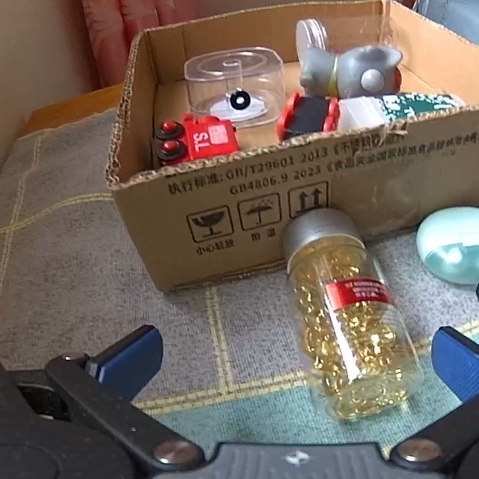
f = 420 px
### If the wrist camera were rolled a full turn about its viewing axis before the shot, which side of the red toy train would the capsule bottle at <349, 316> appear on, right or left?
Right

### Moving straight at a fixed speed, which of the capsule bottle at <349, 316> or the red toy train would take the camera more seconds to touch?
The red toy train

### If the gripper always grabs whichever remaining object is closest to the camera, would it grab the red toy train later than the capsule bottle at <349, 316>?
Yes

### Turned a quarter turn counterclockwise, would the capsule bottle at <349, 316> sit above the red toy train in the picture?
Yes

